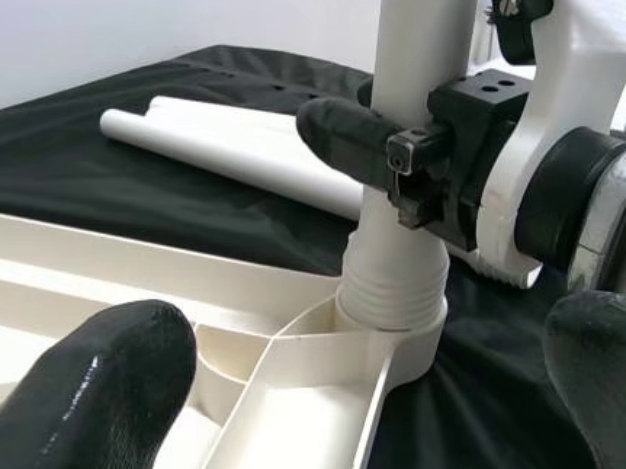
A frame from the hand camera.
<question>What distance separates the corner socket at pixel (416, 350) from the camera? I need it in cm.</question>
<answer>~26.9 centimeters</answer>
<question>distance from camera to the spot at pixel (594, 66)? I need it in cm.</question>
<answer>~17.5 centimeters</answer>
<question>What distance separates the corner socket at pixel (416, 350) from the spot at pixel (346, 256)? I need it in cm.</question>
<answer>~5.4 centimeters</answer>
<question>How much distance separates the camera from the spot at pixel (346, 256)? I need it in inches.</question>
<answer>~10.9 inches</answer>
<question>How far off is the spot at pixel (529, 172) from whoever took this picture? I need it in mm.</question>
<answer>~180 millimeters</answer>
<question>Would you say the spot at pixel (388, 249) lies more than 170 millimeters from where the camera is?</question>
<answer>yes</answer>
